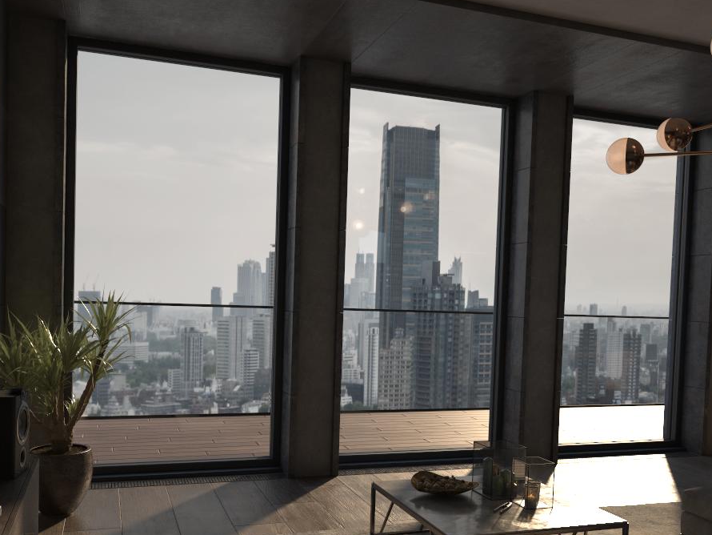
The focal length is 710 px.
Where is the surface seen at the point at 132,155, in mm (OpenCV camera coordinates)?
(-1557, -772, 4995)

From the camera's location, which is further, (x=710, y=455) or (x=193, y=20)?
(x=710, y=455)

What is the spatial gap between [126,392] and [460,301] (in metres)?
2.70

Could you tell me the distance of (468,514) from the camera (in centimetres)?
323

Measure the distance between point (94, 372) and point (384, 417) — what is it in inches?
93.9

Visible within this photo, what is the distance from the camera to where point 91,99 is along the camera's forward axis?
4922 mm

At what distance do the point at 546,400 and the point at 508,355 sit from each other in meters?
0.48

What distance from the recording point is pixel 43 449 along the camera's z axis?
4079 millimetres

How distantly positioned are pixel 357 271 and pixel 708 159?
135 inches

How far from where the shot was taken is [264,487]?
4731mm

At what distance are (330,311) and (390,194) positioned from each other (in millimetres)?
1112

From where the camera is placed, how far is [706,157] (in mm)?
6487

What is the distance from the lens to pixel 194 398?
5.07 metres

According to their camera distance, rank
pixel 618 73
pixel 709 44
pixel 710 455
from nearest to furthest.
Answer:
1. pixel 709 44
2. pixel 618 73
3. pixel 710 455

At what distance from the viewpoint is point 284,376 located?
520cm

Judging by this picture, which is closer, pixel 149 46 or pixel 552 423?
pixel 149 46

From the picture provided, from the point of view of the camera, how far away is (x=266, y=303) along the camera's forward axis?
17.3 ft

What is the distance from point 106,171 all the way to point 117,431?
1806 mm

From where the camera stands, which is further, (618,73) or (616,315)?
(616,315)

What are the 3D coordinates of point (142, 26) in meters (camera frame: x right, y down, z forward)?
(-1.36, -1.54, 4.66)

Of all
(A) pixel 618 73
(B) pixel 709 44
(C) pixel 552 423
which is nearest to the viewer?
(B) pixel 709 44

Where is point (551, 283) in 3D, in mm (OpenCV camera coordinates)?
(1601, 130, 5802)

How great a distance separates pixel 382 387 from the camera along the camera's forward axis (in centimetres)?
556
